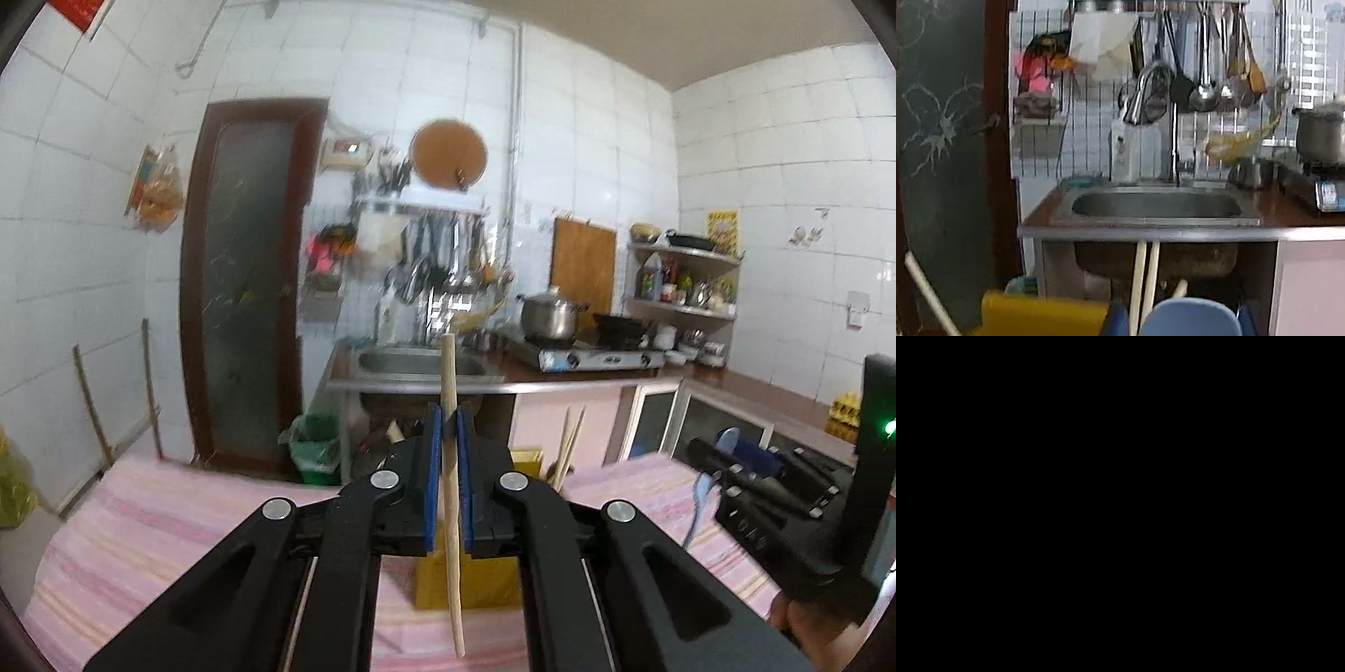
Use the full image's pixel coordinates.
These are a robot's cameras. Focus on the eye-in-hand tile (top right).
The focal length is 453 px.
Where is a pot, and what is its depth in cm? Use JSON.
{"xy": [1339, 139], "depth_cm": 118.6}
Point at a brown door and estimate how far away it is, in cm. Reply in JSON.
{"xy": [946, 96], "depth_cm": 149.2}
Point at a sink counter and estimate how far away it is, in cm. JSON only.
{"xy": [1164, 205], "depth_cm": 123.1}
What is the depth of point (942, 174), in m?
1.560
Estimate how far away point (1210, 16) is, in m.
1.425
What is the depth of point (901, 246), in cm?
160.4
